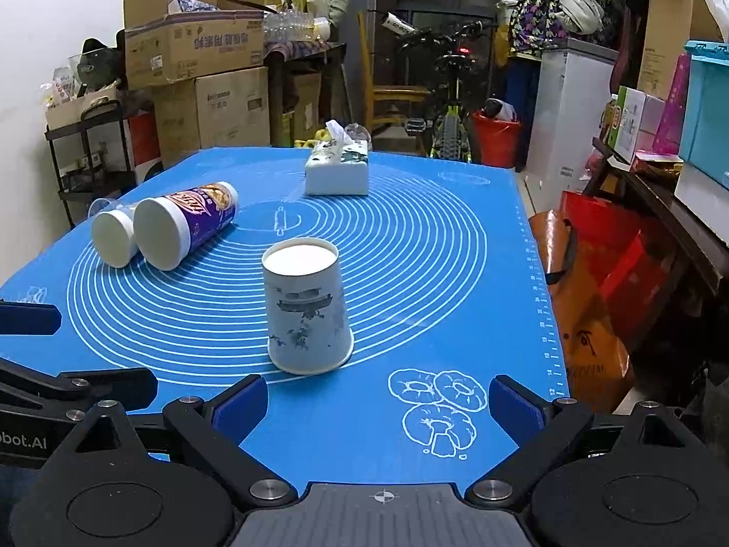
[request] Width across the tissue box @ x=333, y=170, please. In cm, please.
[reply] around 9.0 cm
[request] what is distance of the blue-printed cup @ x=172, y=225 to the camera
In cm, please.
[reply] around 33.4 cm
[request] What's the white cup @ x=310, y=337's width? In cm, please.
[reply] around 5.3 cm
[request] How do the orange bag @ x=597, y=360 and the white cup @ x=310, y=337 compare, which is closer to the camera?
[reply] the white cup
